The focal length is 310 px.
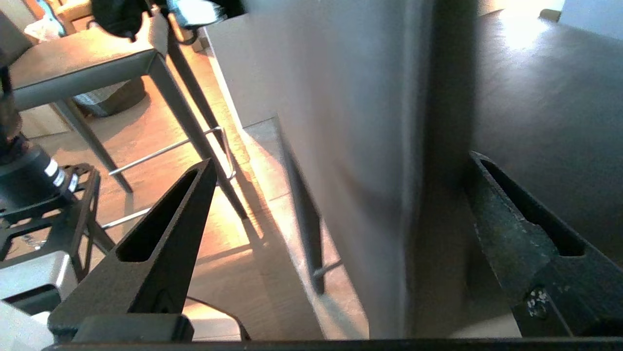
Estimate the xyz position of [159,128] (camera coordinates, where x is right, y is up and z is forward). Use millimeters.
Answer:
(-755, 235, 1513)

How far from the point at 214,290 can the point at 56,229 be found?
488 millimetres

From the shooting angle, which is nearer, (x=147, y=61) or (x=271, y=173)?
(x=147, y=61)

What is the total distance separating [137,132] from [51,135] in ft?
1.795

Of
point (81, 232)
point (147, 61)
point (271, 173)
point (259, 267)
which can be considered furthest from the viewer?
point (271, 173)

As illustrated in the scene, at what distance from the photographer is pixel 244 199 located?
3.640ft

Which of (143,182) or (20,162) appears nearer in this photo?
(20,162)

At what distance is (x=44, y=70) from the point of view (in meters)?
0.685

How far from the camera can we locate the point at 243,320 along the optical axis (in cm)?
79.7

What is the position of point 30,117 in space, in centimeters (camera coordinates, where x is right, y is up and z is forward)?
(-146.3, 31.0, 158.9)

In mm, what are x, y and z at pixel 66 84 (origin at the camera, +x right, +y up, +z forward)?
(-533, 199, 663)

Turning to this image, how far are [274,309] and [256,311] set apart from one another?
49mm

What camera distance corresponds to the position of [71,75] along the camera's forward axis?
2.143ft

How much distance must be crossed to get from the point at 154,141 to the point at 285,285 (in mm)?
999

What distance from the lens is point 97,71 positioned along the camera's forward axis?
2.175ft

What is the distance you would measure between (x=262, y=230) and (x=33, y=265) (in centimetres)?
64.1

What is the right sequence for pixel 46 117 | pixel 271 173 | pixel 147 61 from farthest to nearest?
pixel 46 117, pixel 271 173, pixel 147 61

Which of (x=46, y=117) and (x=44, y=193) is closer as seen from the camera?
(x=44, y=193)

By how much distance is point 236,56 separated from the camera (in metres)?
1.235

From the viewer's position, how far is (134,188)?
1.216m

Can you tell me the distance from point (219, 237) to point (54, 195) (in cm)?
54.9

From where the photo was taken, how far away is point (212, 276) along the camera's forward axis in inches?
35.55

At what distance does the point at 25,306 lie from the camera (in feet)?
1.164
